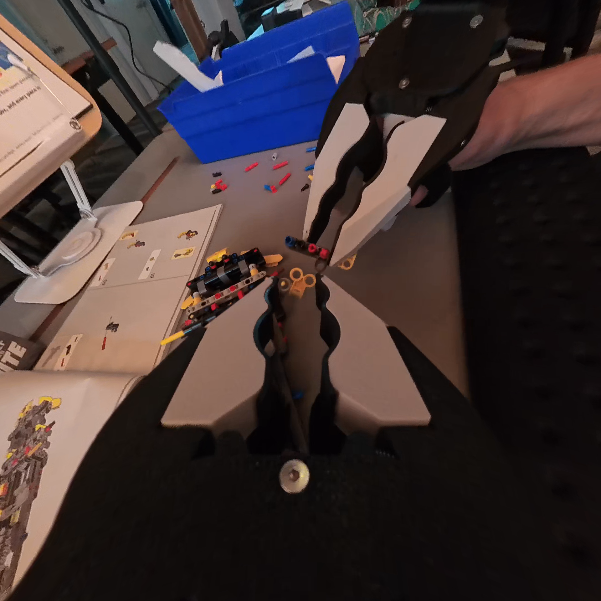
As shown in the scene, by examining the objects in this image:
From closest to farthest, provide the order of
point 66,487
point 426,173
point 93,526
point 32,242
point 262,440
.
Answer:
point 93,526 < point 426,173 < point 262,440 < point 66,487 < point 32,242

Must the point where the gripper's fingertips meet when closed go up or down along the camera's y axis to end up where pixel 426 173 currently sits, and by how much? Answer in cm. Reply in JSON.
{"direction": "up", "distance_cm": 5.7}

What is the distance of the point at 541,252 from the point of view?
0.580 ft

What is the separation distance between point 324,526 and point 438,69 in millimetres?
209

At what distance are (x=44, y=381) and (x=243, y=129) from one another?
0.419m

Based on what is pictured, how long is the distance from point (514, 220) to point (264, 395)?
0.772 feet

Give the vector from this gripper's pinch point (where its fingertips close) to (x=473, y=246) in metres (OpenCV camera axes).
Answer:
(0.138, -0.028, 0.049)

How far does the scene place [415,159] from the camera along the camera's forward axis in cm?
14.4

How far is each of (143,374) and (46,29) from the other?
16.779 ft

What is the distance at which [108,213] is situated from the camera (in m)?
0.486

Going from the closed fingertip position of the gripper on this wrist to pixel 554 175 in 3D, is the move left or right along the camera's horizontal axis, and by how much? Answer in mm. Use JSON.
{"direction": "right", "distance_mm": 209}

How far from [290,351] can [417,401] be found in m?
0.156

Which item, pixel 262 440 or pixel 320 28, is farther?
pixel 320 28

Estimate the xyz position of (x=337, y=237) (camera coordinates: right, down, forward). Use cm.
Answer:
(2.3, -4.0, 16.0)

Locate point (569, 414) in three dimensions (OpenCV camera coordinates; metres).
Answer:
(0.137, 0.058, 0.128)

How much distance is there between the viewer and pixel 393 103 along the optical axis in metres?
0.161

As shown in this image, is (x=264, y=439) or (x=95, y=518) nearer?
(x=95, y=518)

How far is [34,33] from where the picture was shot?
9.484ft

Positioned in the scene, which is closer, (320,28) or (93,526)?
(93,526)

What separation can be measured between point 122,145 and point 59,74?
375.7 centimetres

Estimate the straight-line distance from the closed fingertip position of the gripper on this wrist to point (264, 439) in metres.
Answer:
0.113

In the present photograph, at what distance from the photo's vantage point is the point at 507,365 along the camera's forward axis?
148 millimetres

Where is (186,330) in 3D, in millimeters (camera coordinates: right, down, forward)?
(-96, 25, 212)

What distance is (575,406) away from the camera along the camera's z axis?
5.07 inches

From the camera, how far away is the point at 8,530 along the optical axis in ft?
0.661

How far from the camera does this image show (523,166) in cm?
22.3

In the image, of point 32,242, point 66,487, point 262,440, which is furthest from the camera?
point 32,242
